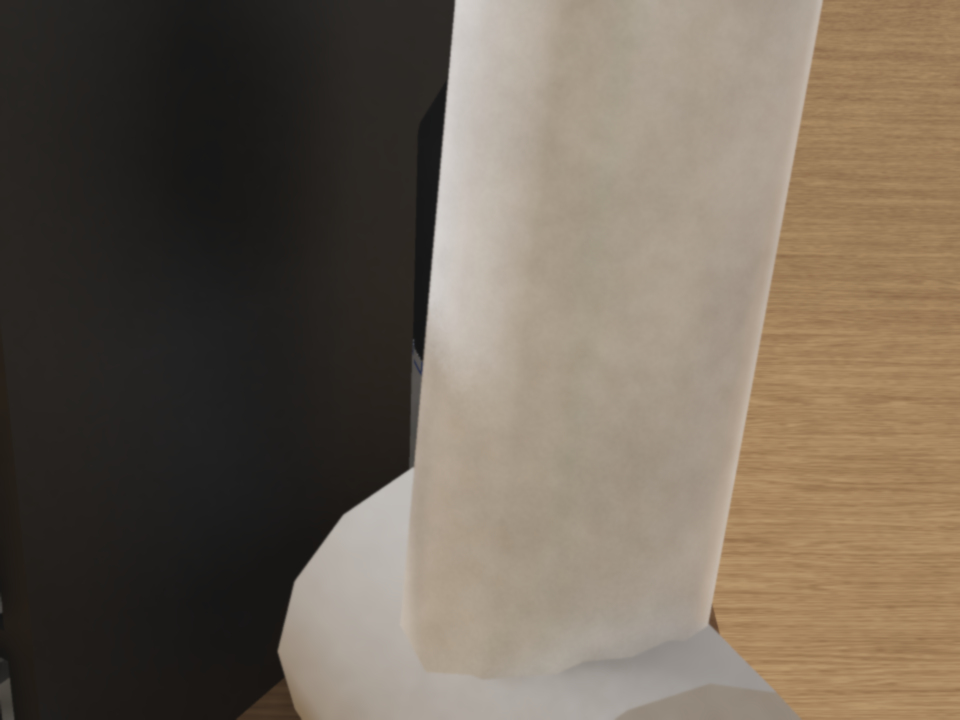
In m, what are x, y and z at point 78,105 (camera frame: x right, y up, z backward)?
(-0.114, 0.072, -0.540)

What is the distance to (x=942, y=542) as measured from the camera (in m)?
2.103

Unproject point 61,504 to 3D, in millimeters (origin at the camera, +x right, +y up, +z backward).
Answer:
(-129, -45, -588)

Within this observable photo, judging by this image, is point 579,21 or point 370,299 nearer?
point 579,21

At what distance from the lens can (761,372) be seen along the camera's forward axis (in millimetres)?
2412

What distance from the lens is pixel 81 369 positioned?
577mm

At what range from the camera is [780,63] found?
36.6 cm

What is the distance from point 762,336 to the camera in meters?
2.494

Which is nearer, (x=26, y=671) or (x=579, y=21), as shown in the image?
(x=579, y=21)

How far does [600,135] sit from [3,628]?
325 mm

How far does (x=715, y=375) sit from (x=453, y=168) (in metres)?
0.069

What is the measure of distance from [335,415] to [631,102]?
372 mm

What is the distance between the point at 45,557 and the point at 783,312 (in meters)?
2.041

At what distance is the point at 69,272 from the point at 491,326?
20.9 cm

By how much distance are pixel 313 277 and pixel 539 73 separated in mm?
320

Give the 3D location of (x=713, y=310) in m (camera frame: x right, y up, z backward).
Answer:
(0.047, 0.010, -0.387)

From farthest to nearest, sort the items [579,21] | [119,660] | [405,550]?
[119,660], [405,550], [579,21]

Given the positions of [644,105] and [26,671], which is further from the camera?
[26,671]

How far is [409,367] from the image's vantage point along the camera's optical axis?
75.2cm

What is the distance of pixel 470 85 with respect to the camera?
1.238 ft

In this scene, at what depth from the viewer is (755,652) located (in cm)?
192.2

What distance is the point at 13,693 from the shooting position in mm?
615

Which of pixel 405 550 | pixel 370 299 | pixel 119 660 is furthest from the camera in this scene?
pixel 370 299
